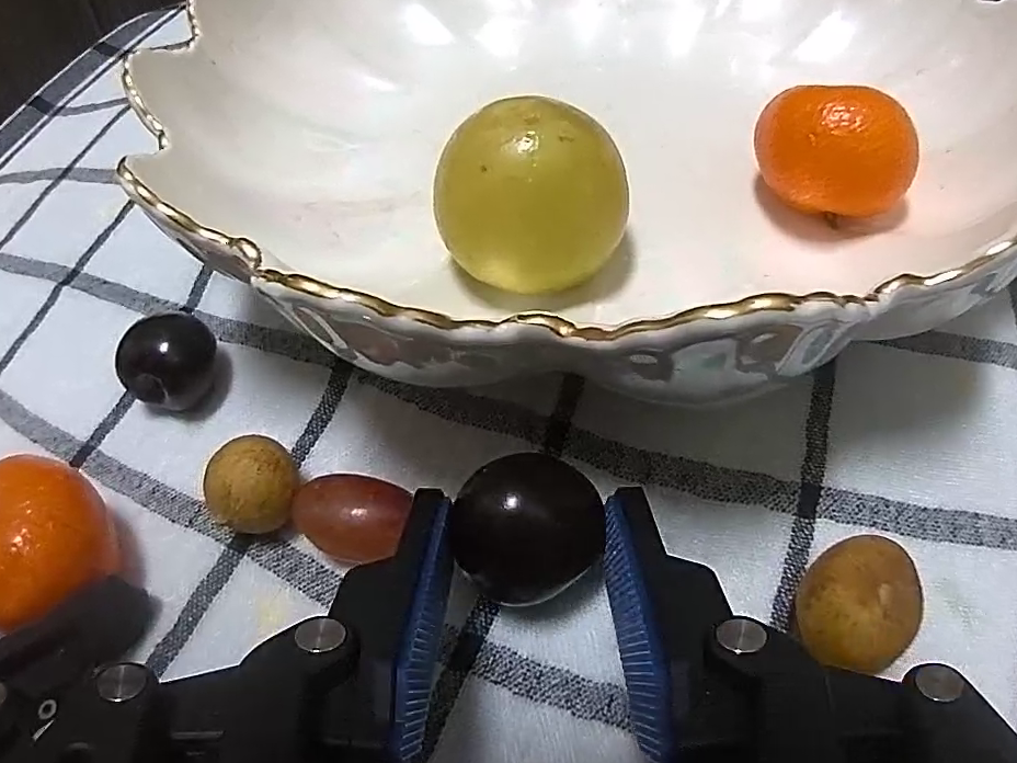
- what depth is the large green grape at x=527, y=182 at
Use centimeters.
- 14 centimeters
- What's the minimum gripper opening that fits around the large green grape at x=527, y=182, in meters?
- 0.05 meters
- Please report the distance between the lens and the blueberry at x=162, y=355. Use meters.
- 0.15 meters
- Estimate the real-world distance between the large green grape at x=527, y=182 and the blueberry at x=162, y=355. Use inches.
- 4 inches
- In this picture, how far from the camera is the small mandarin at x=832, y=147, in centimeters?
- 16 centimeters
